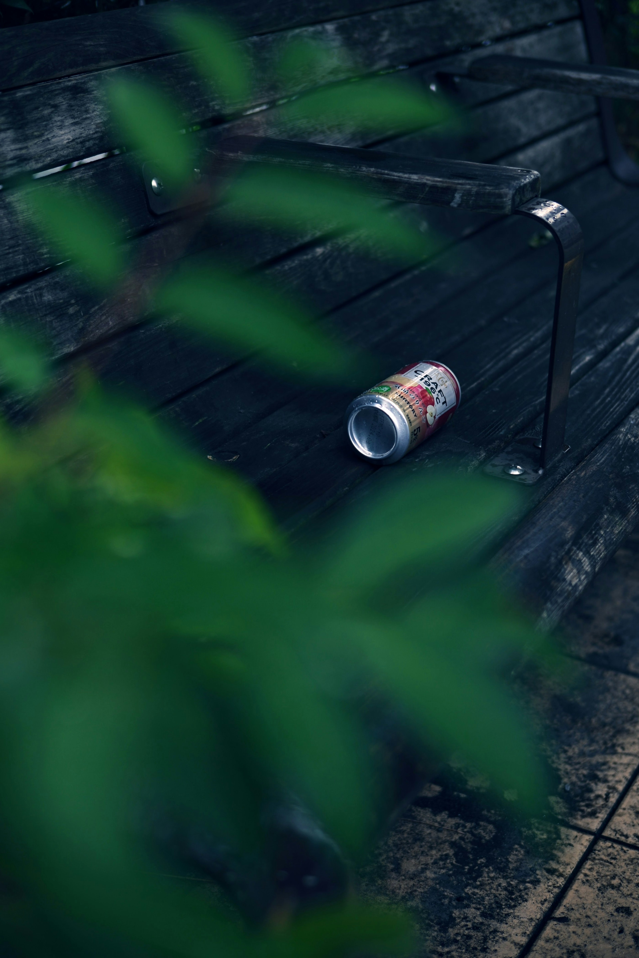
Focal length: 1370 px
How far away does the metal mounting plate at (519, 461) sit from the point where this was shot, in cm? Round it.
Maybe 129 centimetres.
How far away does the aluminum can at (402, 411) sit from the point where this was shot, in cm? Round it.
Maybe 125 centimetres.
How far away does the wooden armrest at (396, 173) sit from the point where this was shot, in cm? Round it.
Maybe 118 centimetres.
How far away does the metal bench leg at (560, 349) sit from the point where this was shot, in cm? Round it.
Maybe 125 centimetres.
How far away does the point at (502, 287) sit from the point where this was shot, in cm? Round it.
Maybe 171 centimetres.
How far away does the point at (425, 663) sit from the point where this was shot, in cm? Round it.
Maybe 63 centimetres.
